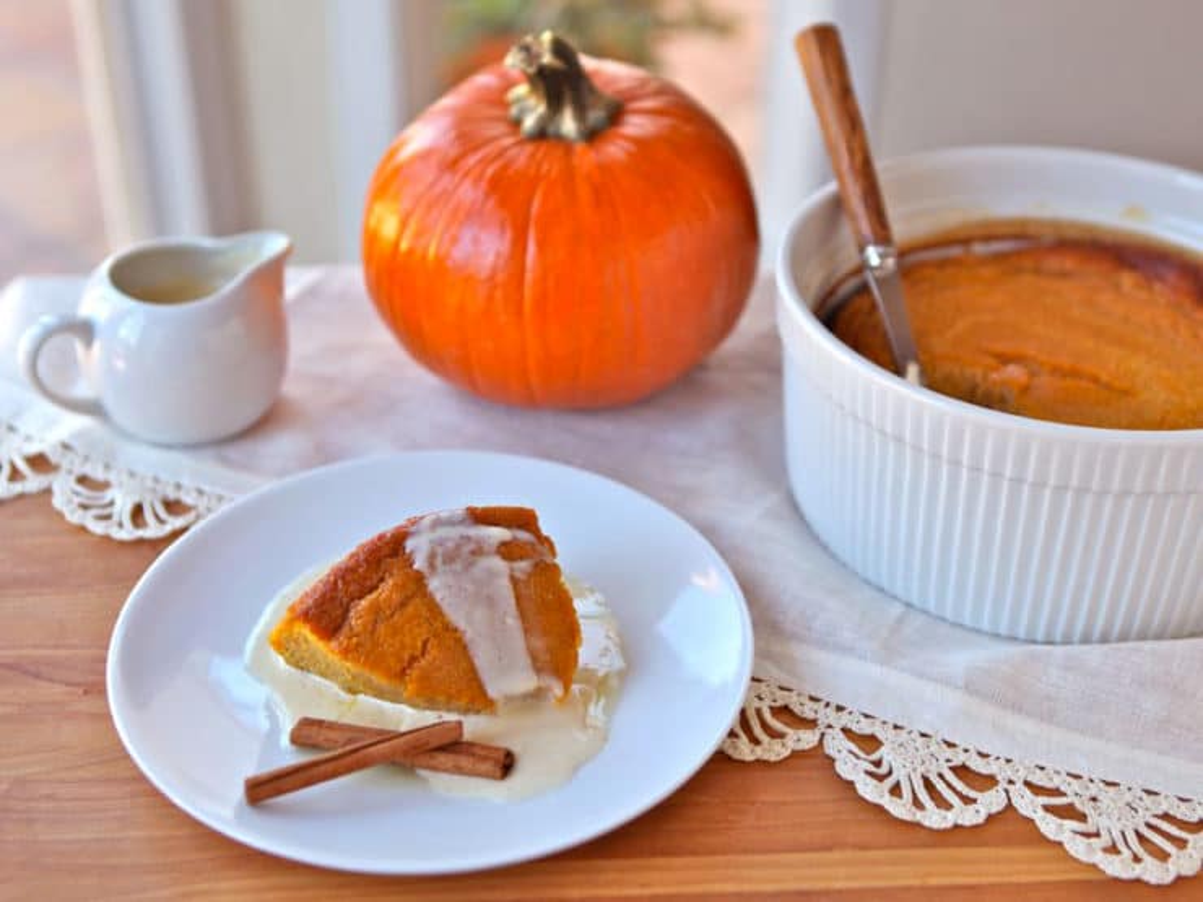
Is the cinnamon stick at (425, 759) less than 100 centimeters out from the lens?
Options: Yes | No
Yes
